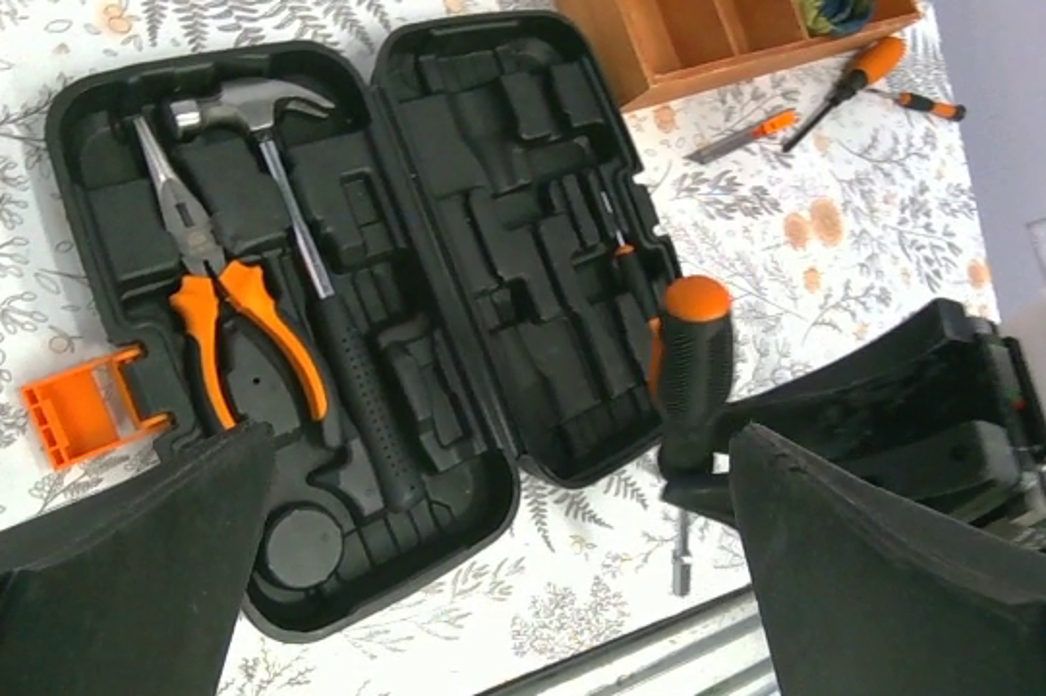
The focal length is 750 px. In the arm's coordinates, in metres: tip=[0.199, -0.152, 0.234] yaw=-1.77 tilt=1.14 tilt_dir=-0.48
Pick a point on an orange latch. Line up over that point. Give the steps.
Orange latch: at (84, 412)
Going straight down, the gripper lands at: (247, 461)
Offset right in the image ≈ -0.067 m
Offset up in the image ≈ 0.017 m
Image right, in the arm's axes = (cos(yaw), sin(yaw)) = (cos(-1.77), sin(-1.77)) = (-0.198, -0.980)
Image up, in the arm's axes = (-sin(yaw), cos(yaw)) = (0.980, -0.198)
Move = offset right × image right + offset up × image up = -0.067 × (-0.198, -0.980) + 0.017 × (0.980, -0.198) = (0.030, 0.062) m
Goal = tip + move = (0.199, -0.152) + (0.030, 0.062) = (0.229, -0.090) m
Distance to move = √(0.030² + 0.062²) = 0.069 m
Lined up already (within 0.02 m)? 0.069 ≥ 0.02, so no
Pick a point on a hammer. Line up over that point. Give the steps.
Hammer: at (263, 109)
Going straight down, the gripper lands at: (247, 461)
Offset right in the image ≈ -0.008 m, ignoring height (the point only appears right of the landing spot because of the viewpoint)
Offset up in the image ≈ 0.157 m
Image right, in the arm's axes = (cos(yaw), sin(yaw)) = (cos(-1.77), sin(-1.77)) = (-0.198, -0.980)
Image up, in the arm's axes = (-sin(yaw), cos(yaw)) = (0.980, -0.198)
Move = offset right × image right + offset up × image up = -0.008 × (-0.198, -0.980) + 0.157 × (0.980, -0.198) = (0.155, -0.023) m
Goal = tip + move = (0.199, -0.152) + (0.155, -0.023) = (0.354, -0.175) m
Distance to move = √(0.155² + (-0.023)²) = 0.157 m
Lined up already (within 0.02 m)? 0.157 ≥ 0.02, so no
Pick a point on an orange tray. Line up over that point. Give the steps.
Orange tray: at (726, 68)
Going straight down, the gripper lands at: (247, 461)
Offset right in the image ≈ 0.270 m
Offset up in the image ≈ 0.251 m
Image right, in the arm's axes = (cos(yaw), sin(yaw)) = (cos(-1.77), sin(-1.77)) = (-0.198, -0.980)
Image up, in the arm's axes = (-sin(yaw), cos(yaw)) = (0.980, -0.198)
Move = offset right × image right + offset up × image up = 0.270 × (-0.198, -0.980) + 0.251 × (0.980, -0.198) = (0.193, -0.314) m
Goal = tip + move = (0.199, -0.152) + (0.193, -0.314) = (0.392, -0.466) m
Distance to move = √(0.193² + (-0.314)²) = 0.369 m
Lined up already (within 0.02 m)? 0.369 ≥ 0.02, so no
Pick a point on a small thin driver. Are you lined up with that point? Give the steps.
Small thin driver: at (619, 238)
Going straight down, the gripper lands at: (247, 461)
Offset right in the image ≈ 0.198 m
Offset up in the image ≈ 0.132 m
Image right, in the arm's axes = (cos(yaw), sin(yaw)) = (cos(-1.77), sin(-1.77)) = (-0.198, -0.980)
Image up, in the arm's axes = (-sin(yaw), cos(yaw)) = (0.980, -0.198)
Move = offset right × image right + offset up × image up = 0.198 × (-0.198, -0.980) + 0.132 × (0.980, -0.198) = (0.090, -0.220) m
Goal = tip + move = (0.199, -0.152) + (0.090, -0.220) = (0.289, -0.372) m
Distance to move = √(0.090² + (-0.220)²) = 0.238 m
Lined up (within 0.02 m)? 0.238 ≥ 0.02, so no
